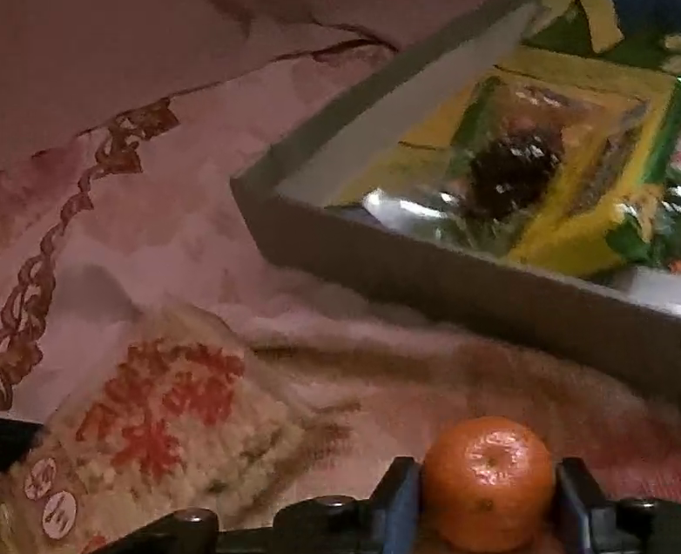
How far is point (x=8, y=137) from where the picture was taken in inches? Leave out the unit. 16.2
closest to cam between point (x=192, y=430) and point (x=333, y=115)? point (x=192, y=430)
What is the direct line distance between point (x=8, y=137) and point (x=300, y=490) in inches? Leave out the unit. 14.3
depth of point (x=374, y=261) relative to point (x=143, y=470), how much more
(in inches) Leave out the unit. 1.3
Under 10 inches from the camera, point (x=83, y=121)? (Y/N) N.
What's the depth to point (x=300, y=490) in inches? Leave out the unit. 6.9
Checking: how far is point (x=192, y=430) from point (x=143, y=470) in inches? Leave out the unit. 0.8
